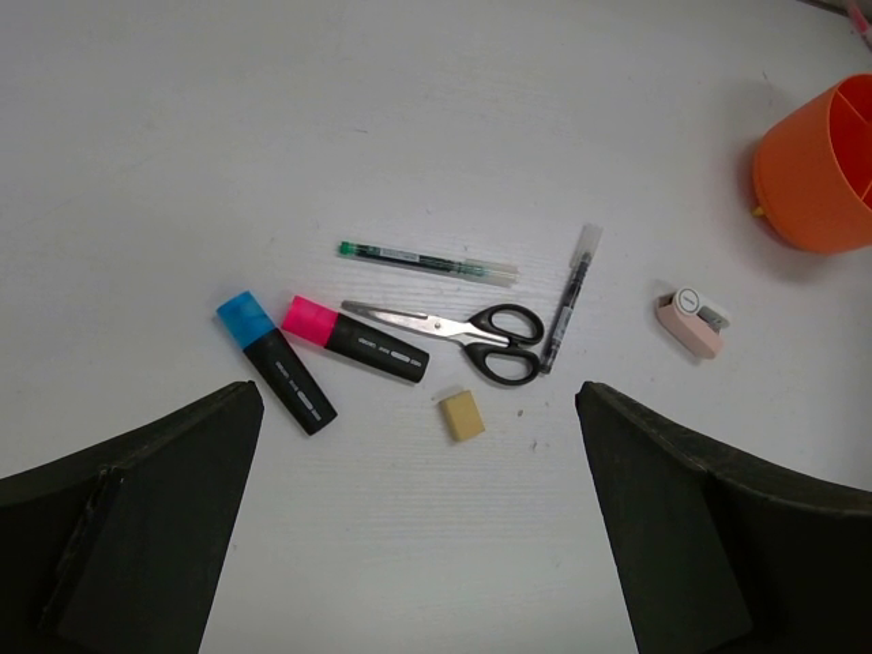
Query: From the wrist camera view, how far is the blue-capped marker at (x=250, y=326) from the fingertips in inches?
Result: 9.1
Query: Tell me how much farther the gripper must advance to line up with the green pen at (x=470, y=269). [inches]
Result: 8.6
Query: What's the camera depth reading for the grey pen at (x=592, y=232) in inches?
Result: 18.2
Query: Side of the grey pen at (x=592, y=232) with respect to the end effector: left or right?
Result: right
